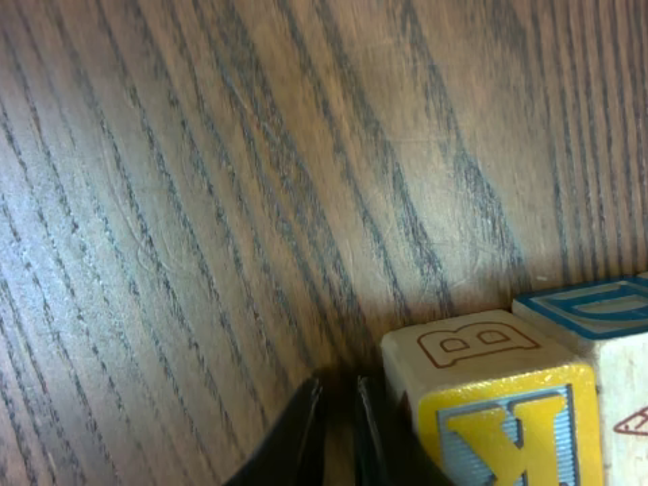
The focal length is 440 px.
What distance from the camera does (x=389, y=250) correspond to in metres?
0.095

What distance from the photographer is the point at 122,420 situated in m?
0.097

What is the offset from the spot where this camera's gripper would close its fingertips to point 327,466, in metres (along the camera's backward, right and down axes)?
(-0.006, -0.002, 0.017)

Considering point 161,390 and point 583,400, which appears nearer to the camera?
point 583,400

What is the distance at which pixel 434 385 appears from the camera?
70mm

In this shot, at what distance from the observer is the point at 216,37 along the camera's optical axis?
8.7 centimetres

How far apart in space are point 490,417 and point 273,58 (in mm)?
78

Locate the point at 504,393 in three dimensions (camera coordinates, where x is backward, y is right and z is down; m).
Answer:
(-0.070, 0.029, 0.024)

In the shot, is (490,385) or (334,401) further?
(334,401)

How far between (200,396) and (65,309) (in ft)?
0.111

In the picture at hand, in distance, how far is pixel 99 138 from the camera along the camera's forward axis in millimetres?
89

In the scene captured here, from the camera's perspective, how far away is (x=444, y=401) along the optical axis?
0.069 metres

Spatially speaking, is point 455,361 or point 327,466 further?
point 327,466

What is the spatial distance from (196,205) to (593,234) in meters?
0.087

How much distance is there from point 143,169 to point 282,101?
3.2 centimetres

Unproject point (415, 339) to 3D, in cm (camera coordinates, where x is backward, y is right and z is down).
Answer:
(-8.9, 1.9, 2.0)

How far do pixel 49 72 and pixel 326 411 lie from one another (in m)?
0.091

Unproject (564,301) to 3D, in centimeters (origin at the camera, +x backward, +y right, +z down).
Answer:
(-8.9, 5.0, 1.2)

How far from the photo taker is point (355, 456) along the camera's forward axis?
0.319 feet

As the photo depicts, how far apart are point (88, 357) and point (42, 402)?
0.048ft

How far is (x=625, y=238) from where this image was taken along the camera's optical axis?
0.096 meters

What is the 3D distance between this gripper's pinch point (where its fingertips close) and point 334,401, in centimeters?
0.4

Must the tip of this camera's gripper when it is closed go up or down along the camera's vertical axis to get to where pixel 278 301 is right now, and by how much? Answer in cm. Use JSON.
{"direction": "up", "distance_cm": 2.2}

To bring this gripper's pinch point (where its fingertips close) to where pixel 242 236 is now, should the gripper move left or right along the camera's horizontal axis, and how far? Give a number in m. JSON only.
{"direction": "left", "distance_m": 0.020}

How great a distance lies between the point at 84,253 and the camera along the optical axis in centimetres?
9.2
